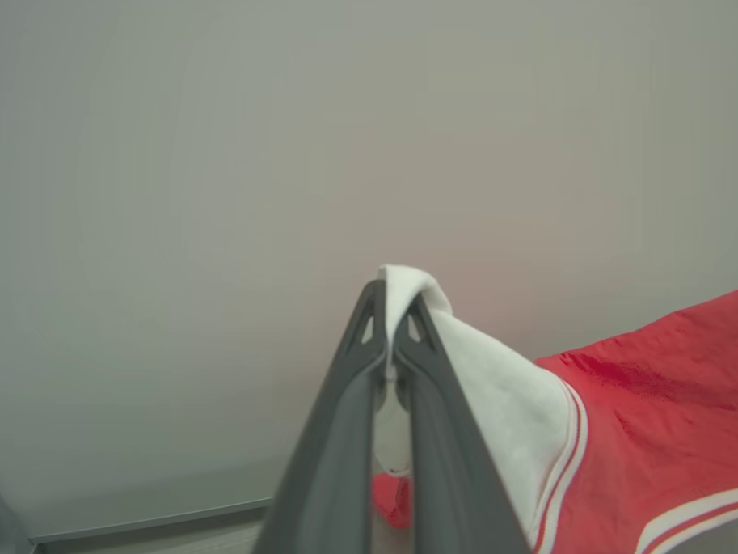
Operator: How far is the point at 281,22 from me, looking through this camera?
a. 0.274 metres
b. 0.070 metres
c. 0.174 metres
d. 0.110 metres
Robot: a. 0.274 metres
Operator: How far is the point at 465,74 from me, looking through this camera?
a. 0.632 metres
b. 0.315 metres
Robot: b. 0.315 metres
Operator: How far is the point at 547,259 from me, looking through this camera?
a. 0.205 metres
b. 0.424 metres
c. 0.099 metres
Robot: b. 0.424 metres
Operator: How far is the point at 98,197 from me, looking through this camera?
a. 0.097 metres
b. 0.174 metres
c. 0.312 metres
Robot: c. 0.312 metres
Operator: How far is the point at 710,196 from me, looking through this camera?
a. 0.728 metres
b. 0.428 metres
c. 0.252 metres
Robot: b. 0.428 metres
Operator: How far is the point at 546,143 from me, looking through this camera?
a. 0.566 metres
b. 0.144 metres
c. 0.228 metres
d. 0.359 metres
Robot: d. 0.359 metres
